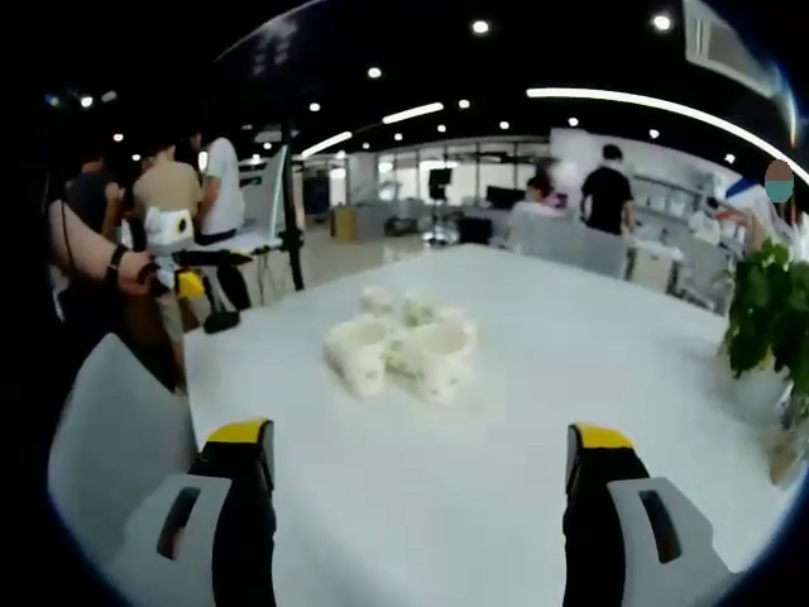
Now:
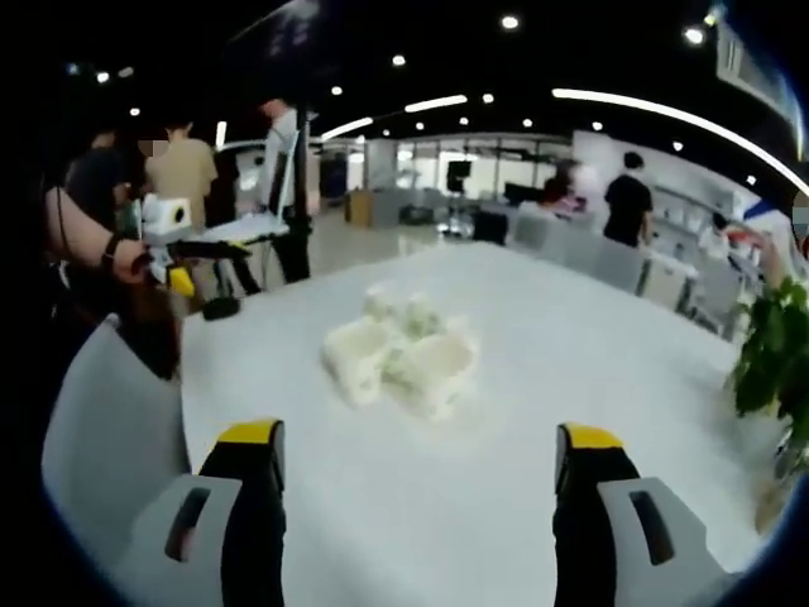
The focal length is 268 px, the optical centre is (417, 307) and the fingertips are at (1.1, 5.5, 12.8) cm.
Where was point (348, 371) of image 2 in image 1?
[353, 362]
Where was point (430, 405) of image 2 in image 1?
[432, 388]
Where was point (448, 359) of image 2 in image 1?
[446, 340]
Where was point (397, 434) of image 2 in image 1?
[404, 419]
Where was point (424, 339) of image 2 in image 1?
[421, 326]
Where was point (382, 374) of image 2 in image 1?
[386, 365]
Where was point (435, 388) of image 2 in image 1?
[435, 368]
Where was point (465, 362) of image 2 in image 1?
[462, 343]
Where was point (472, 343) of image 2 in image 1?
[467, 325]
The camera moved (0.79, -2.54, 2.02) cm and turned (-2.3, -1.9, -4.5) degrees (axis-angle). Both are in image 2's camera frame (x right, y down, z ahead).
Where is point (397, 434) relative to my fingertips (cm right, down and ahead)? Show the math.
In image 1: (404, 419)
Lens distortion: too large to triangulate
Depth by eye ~ 28.3 cm
Right of the camera ~ -2.3 cm
Down from the camera ~ 14.6 cm
Offset = (right, down, depth) - fingertips = (-2.3, 14.6, 28.3) - (1.1, 5.5, 12.8) = (-3.4, 9.1, 15.5) cm
Would the fingertips close on that exact spot? no
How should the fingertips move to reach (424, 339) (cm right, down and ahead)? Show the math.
In image 1: (421, 326)
Lens distortion: small
With the camera's turn undone = (421, 326) rotated by (2.3, 1.9, 4.5) degrees = (429, 316)
Parallax in y = 316 - 339 = -23 px
Pixels from centre = 316 - 307 = 9 px
Depth = (focal length * move down - pixels from centre * move ahead) / parallax = (268 * (-2.54) - 9 * 2.02) / (-23) = (-680.72 - 18.18) / (-23) = -698.9 / (-23) = 30.4 cm
Right of the camera = (x - centre x) * depth / focal length = (424 - 417) * 30.4 / 268 = 0.8 cm
Down from the camera = (y - centre y) * depth / focal length = (339 - 307) * 30.4 / 268 = 3.6 cm
Offset = (right, down, depth) - fingertips = (0.8, 3.6, 30.4) - (1.1, 5.5, 12.8) = (-0.3, -1.9, 17.6) cm
Would the fingertips close on that exact spot? no
